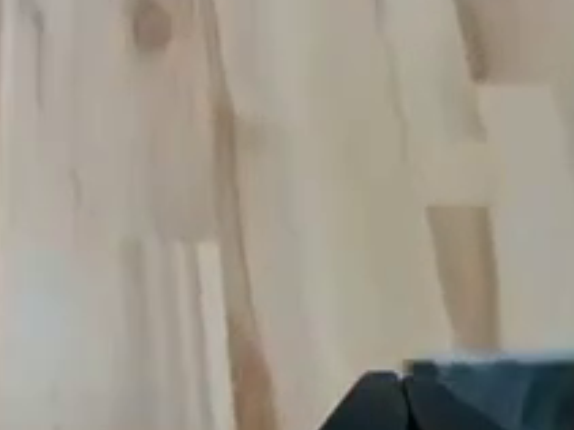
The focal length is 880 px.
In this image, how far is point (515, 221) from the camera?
1.308 feet

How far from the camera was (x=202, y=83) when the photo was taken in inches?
15.68

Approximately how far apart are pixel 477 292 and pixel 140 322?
0.470 ft

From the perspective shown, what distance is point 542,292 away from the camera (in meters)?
0.383

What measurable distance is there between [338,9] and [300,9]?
20mm

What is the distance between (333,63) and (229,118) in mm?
62

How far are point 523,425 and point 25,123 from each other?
0.775 ft

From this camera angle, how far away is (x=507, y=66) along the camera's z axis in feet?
1.466

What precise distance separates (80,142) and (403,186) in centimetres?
14.1

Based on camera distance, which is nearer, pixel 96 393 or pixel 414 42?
pixel 96 393

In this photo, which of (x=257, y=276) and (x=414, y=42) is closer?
(x=257, y=276)

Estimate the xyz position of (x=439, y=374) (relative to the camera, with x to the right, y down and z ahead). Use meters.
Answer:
(0.062, 0.064, 0.350)

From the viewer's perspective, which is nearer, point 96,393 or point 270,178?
point 96,393

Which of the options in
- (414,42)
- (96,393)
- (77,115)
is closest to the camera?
(96,393)

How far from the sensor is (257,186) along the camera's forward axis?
1.242ft

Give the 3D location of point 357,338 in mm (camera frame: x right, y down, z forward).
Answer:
(29, 50, 353)

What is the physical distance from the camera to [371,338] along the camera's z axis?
13.94 inches

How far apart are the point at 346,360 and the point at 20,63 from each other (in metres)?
0.186

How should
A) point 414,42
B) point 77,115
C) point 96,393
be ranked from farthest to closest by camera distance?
point 414,42 → point 77,115 → point 96,393

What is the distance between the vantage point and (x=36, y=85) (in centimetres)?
37.9

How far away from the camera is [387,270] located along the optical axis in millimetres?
371

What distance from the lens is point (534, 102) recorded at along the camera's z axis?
1.438 ft

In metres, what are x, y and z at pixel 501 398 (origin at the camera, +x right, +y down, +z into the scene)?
(0.087, 0.074, 0.349)
